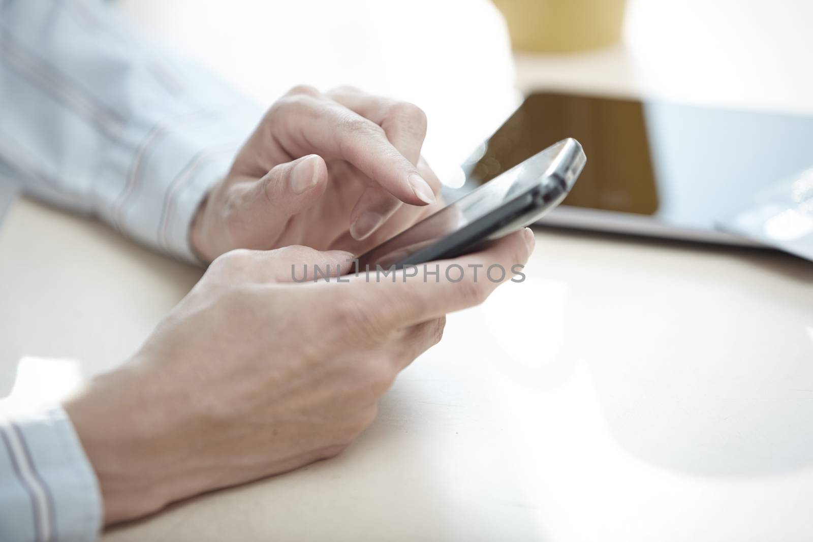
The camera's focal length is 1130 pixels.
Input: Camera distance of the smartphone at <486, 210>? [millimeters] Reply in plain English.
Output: Seen from the camera, the smartphone at <486, 210> lies at a depth of 416 millimetres.
